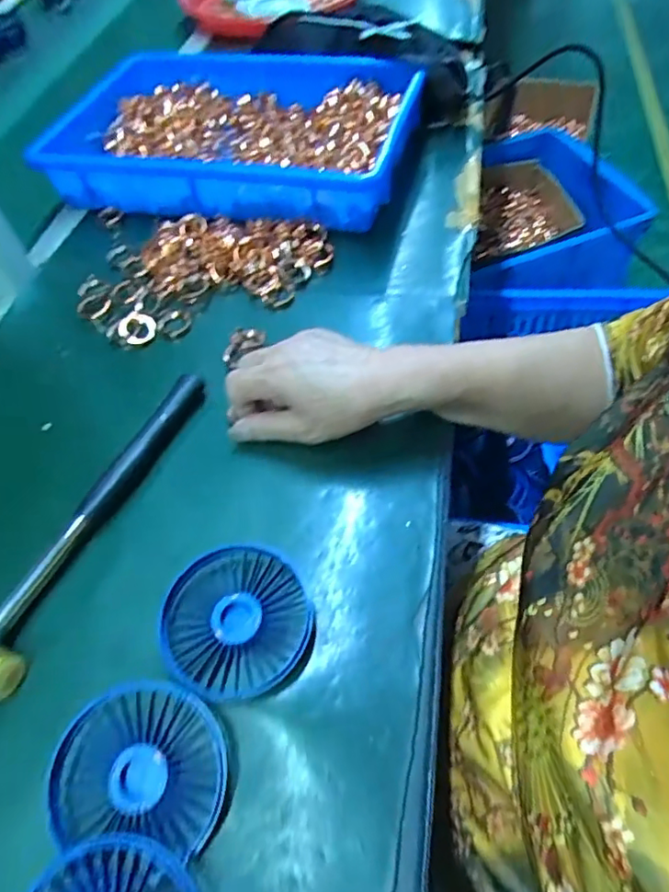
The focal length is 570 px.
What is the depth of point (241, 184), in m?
0.57
